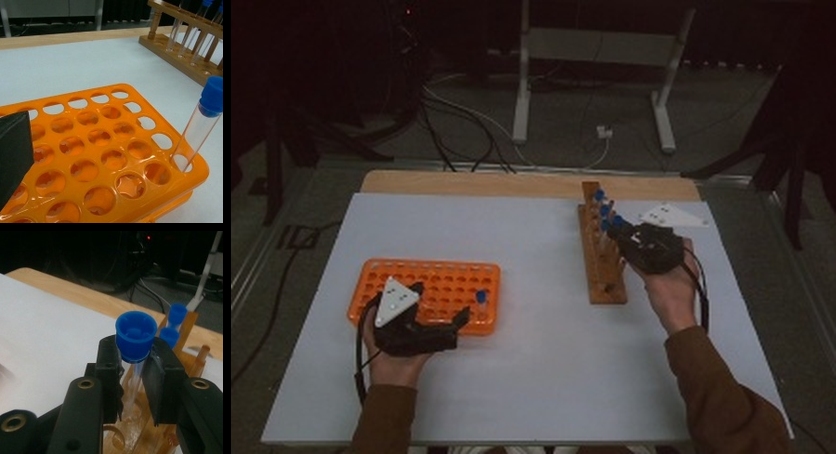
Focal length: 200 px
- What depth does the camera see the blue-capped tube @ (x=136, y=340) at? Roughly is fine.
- 7 centimeters
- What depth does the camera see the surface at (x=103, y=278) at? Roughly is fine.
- 158 centimeters
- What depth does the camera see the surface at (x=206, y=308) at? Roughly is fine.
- 158 centimeters
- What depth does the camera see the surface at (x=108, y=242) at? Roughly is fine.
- 139 centimeters
